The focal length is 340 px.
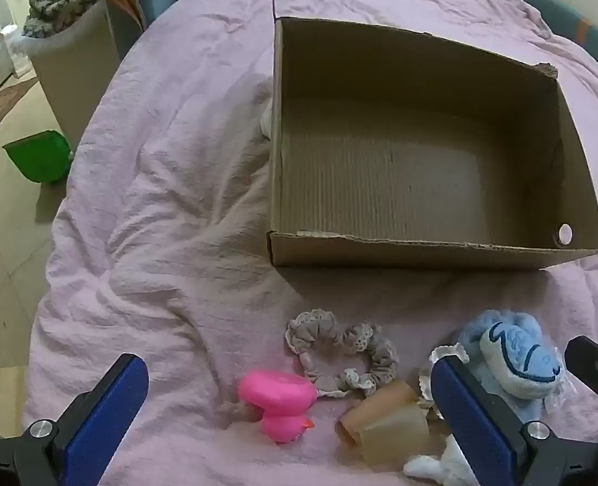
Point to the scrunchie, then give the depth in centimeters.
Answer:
(343, 351), 22.7 centimeters

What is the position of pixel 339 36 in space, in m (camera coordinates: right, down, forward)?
(0.035, -0.171, 0.243)

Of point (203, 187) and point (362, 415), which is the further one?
point (203, 187)

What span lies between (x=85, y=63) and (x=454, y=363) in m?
0.87

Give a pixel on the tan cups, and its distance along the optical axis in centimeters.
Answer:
(384, 427), 17.7 centimeters

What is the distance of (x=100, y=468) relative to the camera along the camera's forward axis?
2.52 inches

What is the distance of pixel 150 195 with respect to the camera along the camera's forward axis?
0.31 m

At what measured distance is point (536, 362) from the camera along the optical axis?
0.16 m

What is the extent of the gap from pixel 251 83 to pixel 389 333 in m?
0.35

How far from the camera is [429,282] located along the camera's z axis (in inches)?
10.52

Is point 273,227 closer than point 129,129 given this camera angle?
Yes

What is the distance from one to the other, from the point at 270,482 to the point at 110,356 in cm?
14.7

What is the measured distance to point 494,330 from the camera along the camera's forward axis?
191mm

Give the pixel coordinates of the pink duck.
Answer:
[277,403]

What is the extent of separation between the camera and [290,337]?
233 mm

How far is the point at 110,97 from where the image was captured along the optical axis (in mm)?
352

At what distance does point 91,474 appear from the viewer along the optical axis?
5.9 centimetres

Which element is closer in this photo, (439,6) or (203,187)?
(203,187)

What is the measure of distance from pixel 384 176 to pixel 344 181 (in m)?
0.04

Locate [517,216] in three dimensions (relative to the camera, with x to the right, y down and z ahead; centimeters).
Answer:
(23.2, -3.0, 30.7)
